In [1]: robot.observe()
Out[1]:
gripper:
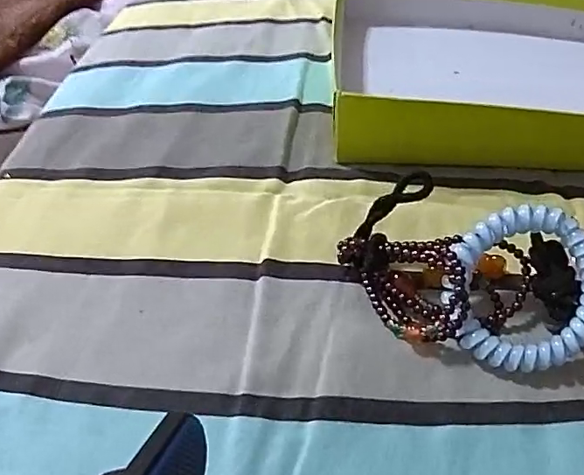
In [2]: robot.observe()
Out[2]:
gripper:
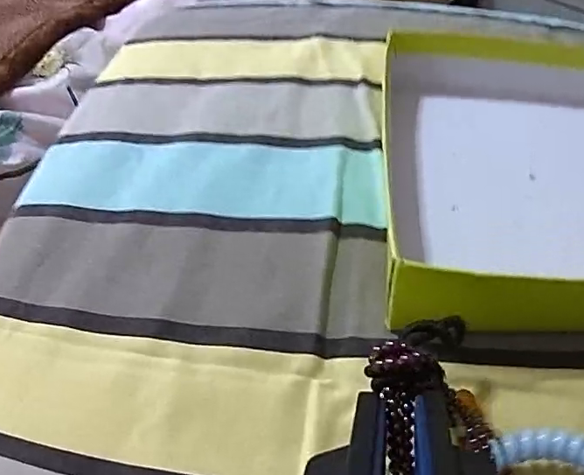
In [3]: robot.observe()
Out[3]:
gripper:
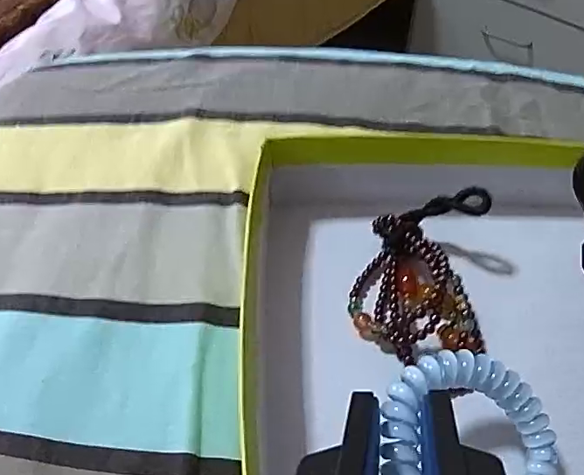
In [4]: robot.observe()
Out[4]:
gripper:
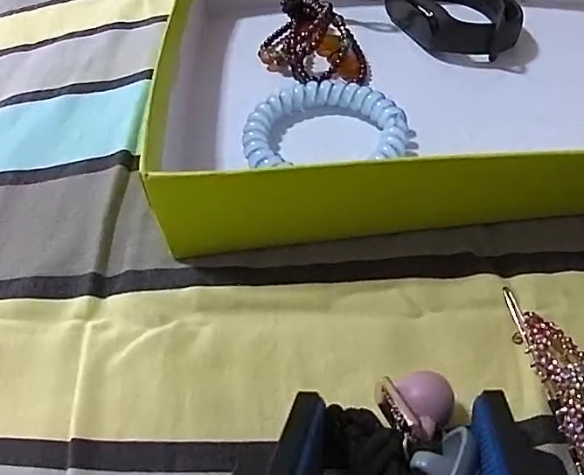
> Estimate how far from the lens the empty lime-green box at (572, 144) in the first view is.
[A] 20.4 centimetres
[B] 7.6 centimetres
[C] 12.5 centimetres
[A]
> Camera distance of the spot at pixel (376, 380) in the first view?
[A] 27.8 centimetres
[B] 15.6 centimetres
[B]
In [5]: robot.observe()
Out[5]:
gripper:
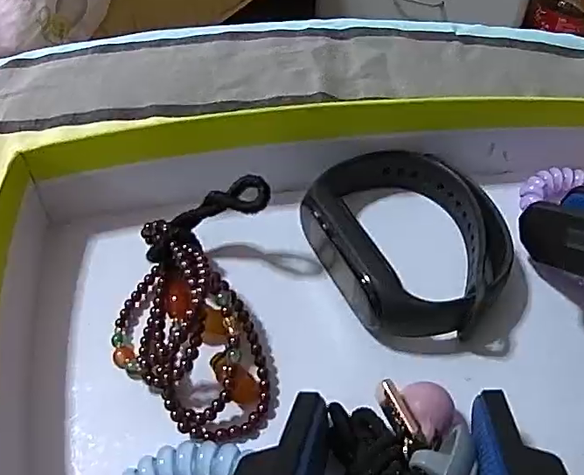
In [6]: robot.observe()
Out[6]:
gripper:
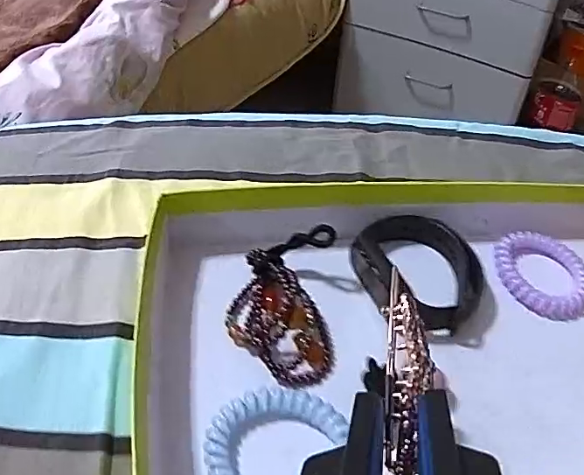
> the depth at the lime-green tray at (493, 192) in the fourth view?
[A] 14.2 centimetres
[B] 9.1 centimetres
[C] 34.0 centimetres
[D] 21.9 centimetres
[A]
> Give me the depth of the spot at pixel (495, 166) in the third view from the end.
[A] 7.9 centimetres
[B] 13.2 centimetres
[B]
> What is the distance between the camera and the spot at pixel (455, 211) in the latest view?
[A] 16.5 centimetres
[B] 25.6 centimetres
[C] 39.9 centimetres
[B]
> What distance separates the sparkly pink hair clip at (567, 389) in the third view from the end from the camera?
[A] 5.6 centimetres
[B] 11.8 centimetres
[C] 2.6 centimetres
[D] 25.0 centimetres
[B]
